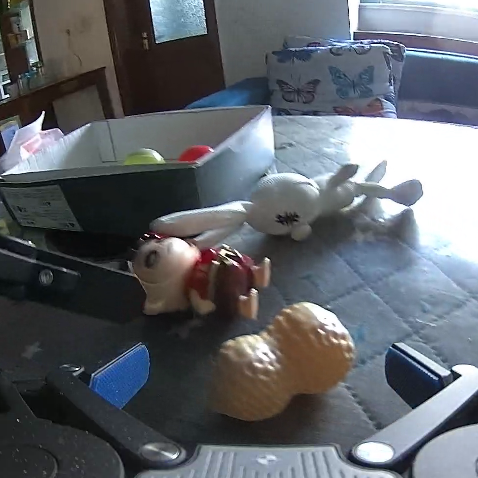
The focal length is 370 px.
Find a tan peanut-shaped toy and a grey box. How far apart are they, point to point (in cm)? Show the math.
Tan peanut-shaped toy: pixel (285, 362), depth ≈ 16.1 cm
Grey box: pixel (148, 185), depth ≈ 27.8 cm
Gap in the image plane ≈ 14.6 cm
Depth gap = 27.8 − 16.1 = 11.7 cm
Distance = √(gap in the image plane² + depth gap²) = √(14.6² + 11.7²) = 18.7 cm
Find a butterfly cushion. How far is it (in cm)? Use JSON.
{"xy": [330, 77], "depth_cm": 150.8}
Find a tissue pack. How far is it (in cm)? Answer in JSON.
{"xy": [33, 138], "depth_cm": 53.7}
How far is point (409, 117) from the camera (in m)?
1.654
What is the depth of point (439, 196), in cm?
34.0
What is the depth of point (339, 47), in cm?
145.9
